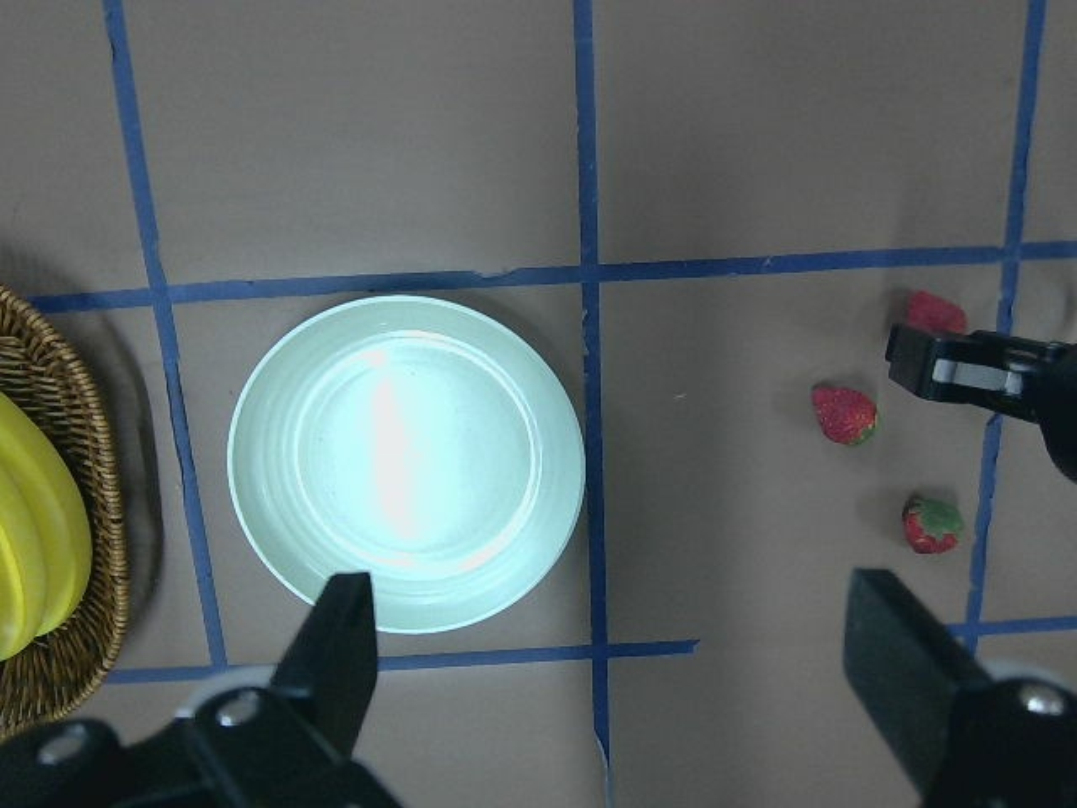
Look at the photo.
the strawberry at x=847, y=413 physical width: 1.3 inches
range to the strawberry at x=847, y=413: 17.2 inches
